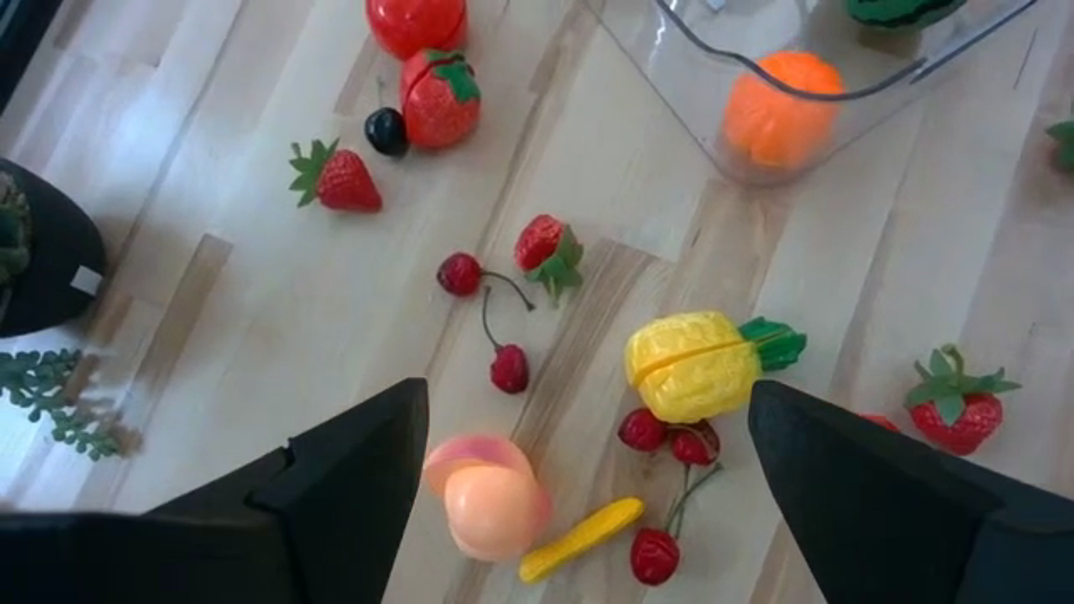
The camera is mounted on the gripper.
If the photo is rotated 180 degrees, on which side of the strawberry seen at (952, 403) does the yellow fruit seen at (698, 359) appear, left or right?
right
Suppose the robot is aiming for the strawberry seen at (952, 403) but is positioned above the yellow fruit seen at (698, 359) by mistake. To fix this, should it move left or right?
right
